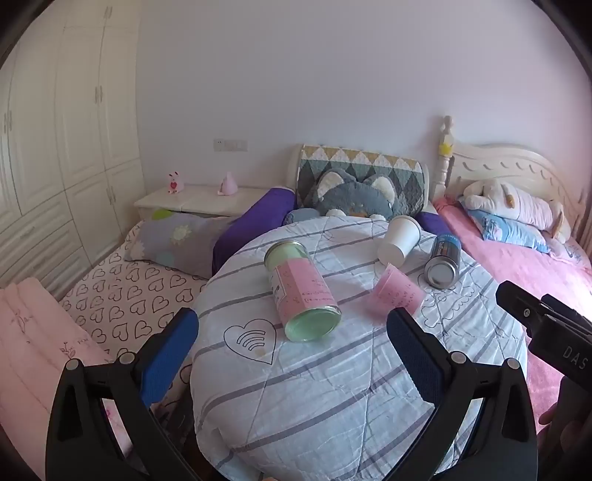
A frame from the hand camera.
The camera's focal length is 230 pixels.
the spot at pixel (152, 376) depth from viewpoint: 2.4 inches
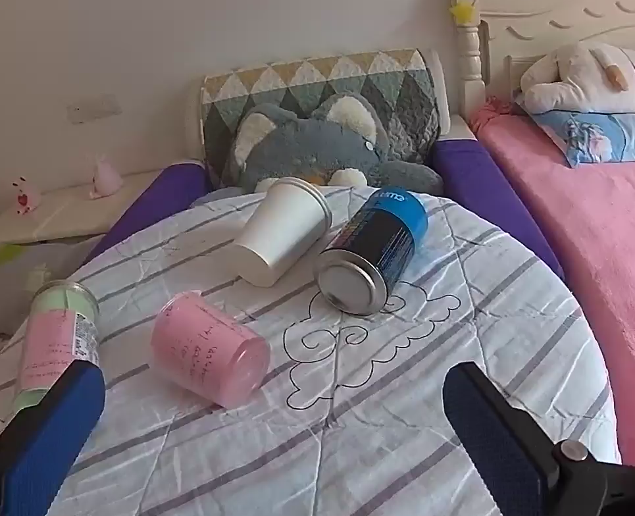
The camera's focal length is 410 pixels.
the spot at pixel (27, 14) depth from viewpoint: 41.2 inches
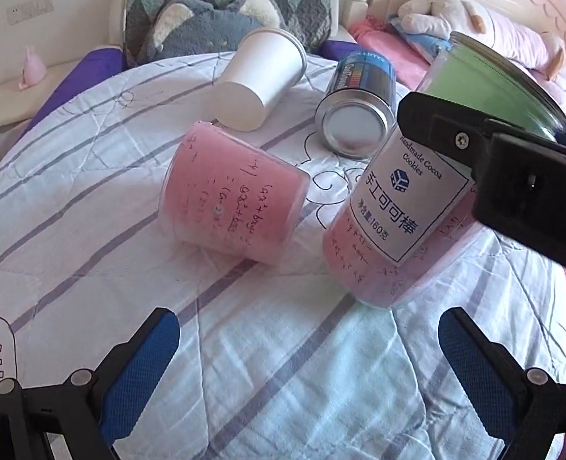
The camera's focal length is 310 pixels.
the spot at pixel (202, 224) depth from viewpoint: 6.0 inches
